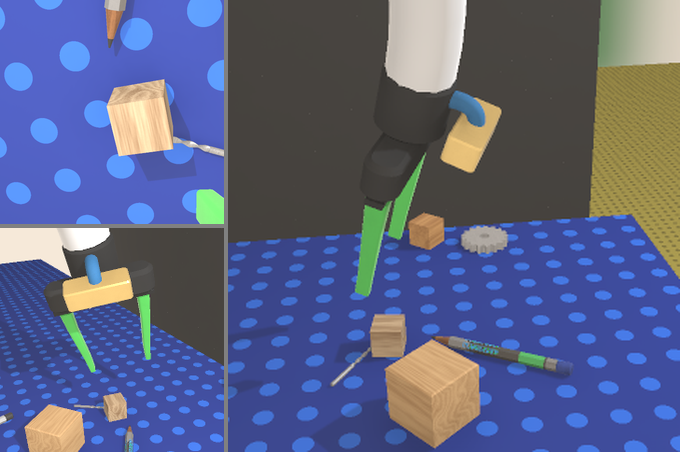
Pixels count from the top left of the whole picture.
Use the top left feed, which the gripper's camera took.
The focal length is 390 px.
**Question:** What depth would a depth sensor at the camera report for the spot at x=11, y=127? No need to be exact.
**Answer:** The estimated depth of the spot at x=11, y=127 from the camera is 245 millimetres.

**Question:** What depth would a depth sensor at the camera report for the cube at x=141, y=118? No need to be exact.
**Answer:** The estimated depth of the cube at x=141, y=118 from the camera is 199 millimetres.

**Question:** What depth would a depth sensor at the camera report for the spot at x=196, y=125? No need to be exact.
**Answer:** The estimated depth of the spot at x=196, y=125 from the camera is 227 millimetres.

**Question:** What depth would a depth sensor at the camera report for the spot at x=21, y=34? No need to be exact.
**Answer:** The estimated depth of the spot at x=21, y=34 from the camera is 221 millimetres.

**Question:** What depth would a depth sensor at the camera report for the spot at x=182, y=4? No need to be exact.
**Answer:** The estimated depth of the spot at x=182, y=4 from the camera is 203 millimetres.

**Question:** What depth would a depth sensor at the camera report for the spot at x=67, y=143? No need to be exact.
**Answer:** The estimated depth of the spot at x=67, y=143 from the camera is 244 millimetres.

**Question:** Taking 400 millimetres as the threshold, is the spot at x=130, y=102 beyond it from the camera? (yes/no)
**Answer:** no

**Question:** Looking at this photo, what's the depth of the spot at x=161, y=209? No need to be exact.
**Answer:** In this image, the depth of the spot at x=161, y=209 is roughly 253 millimetres.

